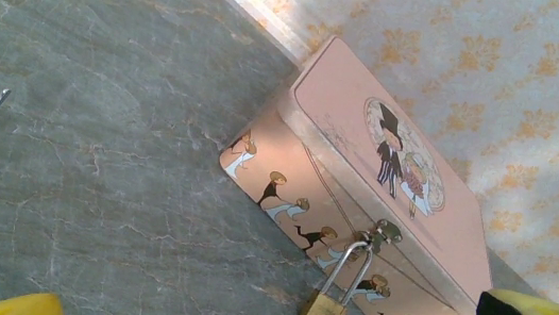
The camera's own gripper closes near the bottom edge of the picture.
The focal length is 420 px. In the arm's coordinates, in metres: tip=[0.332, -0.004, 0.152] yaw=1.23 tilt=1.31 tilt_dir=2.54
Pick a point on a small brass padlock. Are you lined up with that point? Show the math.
Small brass padlock: pixel (325, 312)
Where the gripper would land if lowered vertically: below the image
Offset right in the image ~ 0.165 m
Offset up in the image ~ 0.085 m
Image right, in the arm's axes = (cos(yaw), sin(yaw)) = (cos(1.23), sin(1.23)) = (0.334, 0.942)
Image up, in the arm's axes = (-sin(yaw), cos(yaw)) = (-0.942, 0.334)
Move = offset right * image right + offset up * image up = 0.165 * (0.334, 0.942) + 0.085 * (-0.942, 0.334) = (-0.025, 0.184) m
Goal = tip + move = (0.332, -0.004) + (-0.025, 0.184) = (0.307, 0.180) m
Length of the move = sqrt((-0.025)**2 + 0.184**2) = 0.186 m
Lined up (within 0.02 m)? 0.186 >= 0.02, so no
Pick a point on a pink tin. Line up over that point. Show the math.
Pink tin: pixel (393, 158)
Where the gripper would land if lowered vertically: below the image
Offset right in the image ~ 0.189 m
Offset up in the image ~ 0.202 m
Image right, in the arm's axes = (cos(yaw), sin(yaw)) = (cos(1.23), sin(1.23)) = (0.334, 0.942)
Image up, in the arm's axes = (-sin(yaw), cos(yaw)) = (-0.942, 0.334)
Move = offset right * image right + offset up * image up = 0.189 * (0.334, 0.942) + 0.202 * (-0.942, 0.334) = (-0.127, 0.246) m
Goal = tip + move = (0.332, -0.004) + (-0.127, 0.246) = (0.205, 0.242) m
Length of the move = sqrt((-0.127)**2 + 0.246**2) = 0.277 m
Lined up to begin with (within 0.02 m)? 0.277 >= 0.02, so no
